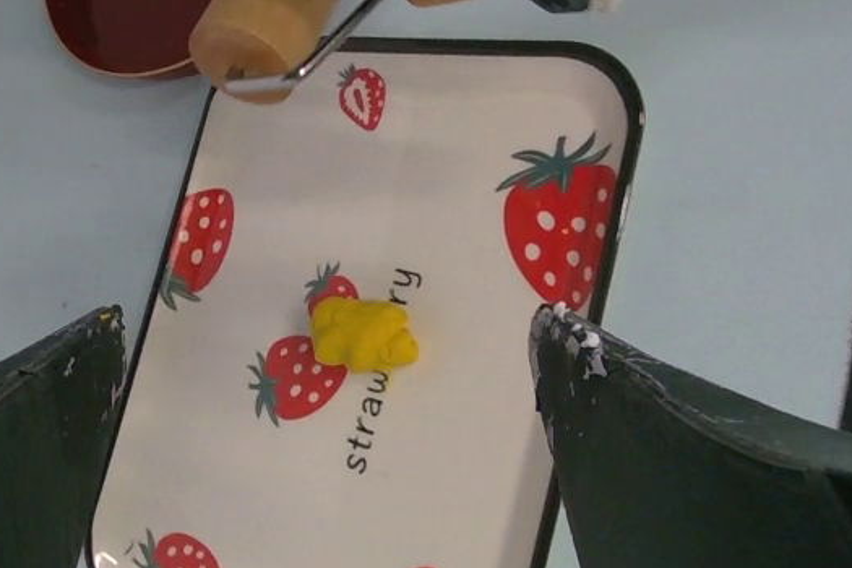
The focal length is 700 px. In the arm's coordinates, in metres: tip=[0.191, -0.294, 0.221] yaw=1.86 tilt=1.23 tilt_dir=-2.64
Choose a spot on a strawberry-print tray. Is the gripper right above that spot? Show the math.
Strawberry-print tray: pixel (325, 495)
Spot straight below the gripper: (559, 387)
Offset right in the image ~ -0.124 m
Offset up in the image ~ -0.050 m
Image right, in the arm's axes = (cos(yaw), sin(yaw)) = (cos(1.86), sin(1.86)) = (-0.285, 0.958)
Image up, in the arm's axes = (-sin(yaw), cos(yaw)) = (-0.958, -0.285)
Move = offset right * image right + offset up * image up = -0.124 * (-0.285, 0.958) + (-0.050) * (-0.958, -0.285) = (0.083, -0.105) m
Goal = tip + move = (0.191, -0.294) + (0.083, -0.105) = (0.274, -0.399) m
Distance to move = sqrt(0.083**2 + (-0.105)**2) = 0.134 m
Lined up (within 0.02 m)? 0.134 >= 0.02, so no
